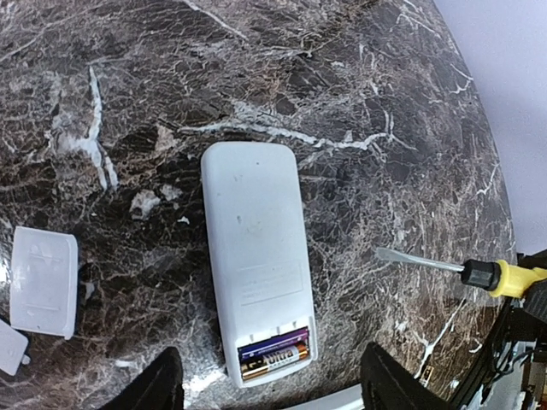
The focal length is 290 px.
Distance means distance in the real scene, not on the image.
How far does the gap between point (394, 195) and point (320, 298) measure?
0.116 metres

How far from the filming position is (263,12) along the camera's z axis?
195 mm

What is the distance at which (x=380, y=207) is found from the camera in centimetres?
22.5

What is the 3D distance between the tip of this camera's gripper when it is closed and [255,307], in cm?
5.0

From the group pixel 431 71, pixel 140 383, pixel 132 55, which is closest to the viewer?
pixel 140 383

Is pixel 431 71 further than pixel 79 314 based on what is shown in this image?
Yes

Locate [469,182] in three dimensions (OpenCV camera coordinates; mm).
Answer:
(279, -33, 335)

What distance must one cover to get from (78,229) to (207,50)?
0.130 meters

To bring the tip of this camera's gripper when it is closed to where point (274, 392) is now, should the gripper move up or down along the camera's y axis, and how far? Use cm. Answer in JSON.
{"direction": "down", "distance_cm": 6.2}

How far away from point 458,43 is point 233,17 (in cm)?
52.5

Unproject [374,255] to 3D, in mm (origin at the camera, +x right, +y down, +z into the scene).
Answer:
(84, 38, 214)

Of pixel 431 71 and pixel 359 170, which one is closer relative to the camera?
pixel 359 170

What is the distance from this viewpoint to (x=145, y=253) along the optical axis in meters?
0.135

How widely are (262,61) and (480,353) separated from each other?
477mm

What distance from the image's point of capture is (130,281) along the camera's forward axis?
12.9 cm

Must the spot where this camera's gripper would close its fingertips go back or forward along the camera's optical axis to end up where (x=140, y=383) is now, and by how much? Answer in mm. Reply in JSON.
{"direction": "back", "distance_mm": 27}

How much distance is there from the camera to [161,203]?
0.468 feet

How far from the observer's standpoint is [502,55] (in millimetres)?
401

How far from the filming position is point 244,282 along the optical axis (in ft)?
0.462

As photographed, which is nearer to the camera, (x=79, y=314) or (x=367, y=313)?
(x=79, y=314)

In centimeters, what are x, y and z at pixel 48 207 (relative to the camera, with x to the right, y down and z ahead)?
(-10.4, 0.1, 11.3)

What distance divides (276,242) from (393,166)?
0.493 ft

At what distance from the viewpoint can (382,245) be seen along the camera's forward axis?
0.721 ft

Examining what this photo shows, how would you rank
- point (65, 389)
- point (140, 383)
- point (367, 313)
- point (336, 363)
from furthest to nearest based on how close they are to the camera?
point (367, 313) → point (336, 363) → point (65, 389) → point (140, 383)

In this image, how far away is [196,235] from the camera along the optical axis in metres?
0.149

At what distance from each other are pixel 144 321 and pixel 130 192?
0.065 m

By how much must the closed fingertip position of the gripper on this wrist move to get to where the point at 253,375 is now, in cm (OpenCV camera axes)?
(-0.9, 3.6, 4.6)
